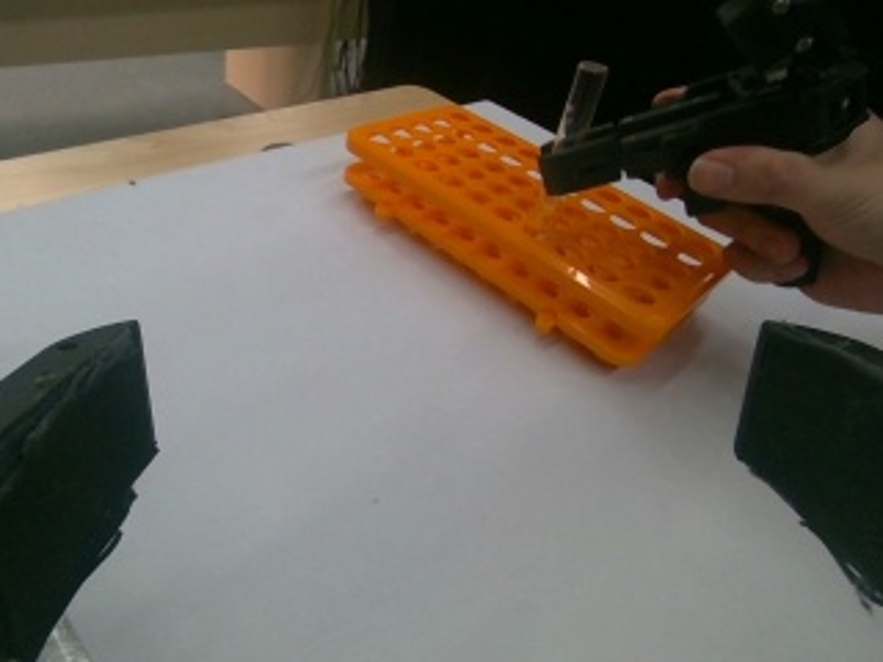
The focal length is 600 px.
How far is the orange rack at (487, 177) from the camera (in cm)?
38.1
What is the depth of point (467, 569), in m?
0.241
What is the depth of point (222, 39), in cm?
163.1
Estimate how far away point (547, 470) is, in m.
0.285
